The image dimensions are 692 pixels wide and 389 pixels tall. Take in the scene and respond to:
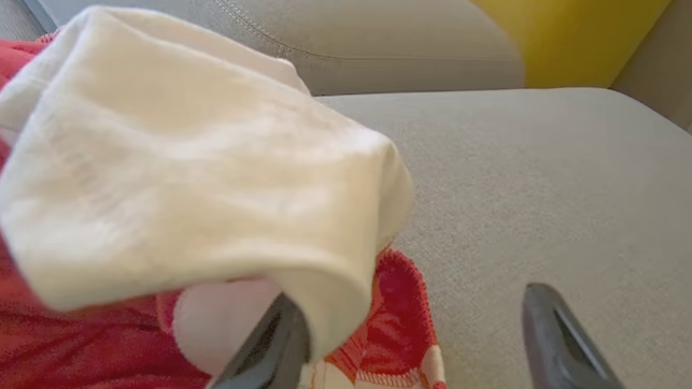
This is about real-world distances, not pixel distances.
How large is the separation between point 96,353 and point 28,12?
1077mm

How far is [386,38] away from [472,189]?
10.94 inches

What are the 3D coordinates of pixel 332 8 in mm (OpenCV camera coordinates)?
(-13, -194, 568)

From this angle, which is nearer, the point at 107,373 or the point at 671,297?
the point at 107,373

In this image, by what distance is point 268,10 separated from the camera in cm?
53.9

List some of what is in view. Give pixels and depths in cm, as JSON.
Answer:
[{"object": "grey seat", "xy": [638, 238], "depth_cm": 38.0}]

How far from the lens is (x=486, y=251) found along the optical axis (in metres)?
0.308

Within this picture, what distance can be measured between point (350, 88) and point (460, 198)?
0.242m

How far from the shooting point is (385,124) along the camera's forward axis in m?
0.392

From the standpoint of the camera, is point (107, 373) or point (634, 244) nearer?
point (107, 373)

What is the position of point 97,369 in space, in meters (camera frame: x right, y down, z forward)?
(-0.060, 0.043, 0.137)

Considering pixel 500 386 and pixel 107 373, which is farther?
pixel 500 386

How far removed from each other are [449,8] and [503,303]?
0.514 metres

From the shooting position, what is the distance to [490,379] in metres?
0.234

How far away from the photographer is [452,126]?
1.395ft

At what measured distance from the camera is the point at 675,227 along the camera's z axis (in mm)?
415

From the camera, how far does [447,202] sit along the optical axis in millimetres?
335

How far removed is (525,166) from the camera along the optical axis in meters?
0.410
